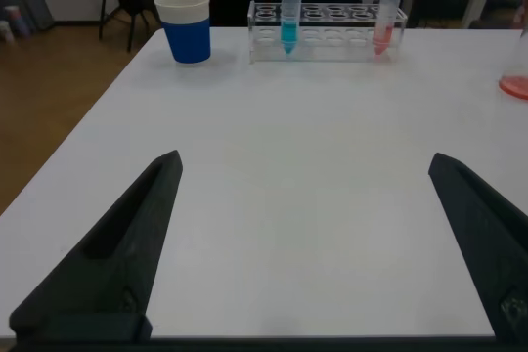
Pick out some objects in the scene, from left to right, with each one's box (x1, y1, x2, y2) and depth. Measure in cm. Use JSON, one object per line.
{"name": "blue and white cup", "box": [154, 0, 211, 64], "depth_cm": 44.1}
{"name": "plastic centrifuge tube", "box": [281, 0, 301, 55], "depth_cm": 47.6}
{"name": "plastic centrifuge tube", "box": [373, 0, 400, 55], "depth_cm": 46.6}

